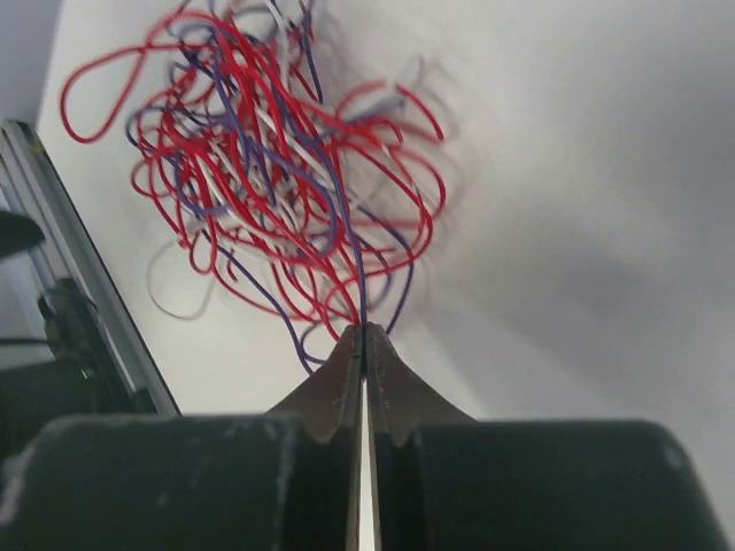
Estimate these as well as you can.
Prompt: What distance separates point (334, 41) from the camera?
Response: Close to 18.5 centimeters.

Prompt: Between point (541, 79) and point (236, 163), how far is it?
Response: It comes to 10.9 centimeters.

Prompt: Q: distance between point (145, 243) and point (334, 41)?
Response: Approximately 19.2 centimeters.

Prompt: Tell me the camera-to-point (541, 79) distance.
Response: It's 13.7 centimeters away.

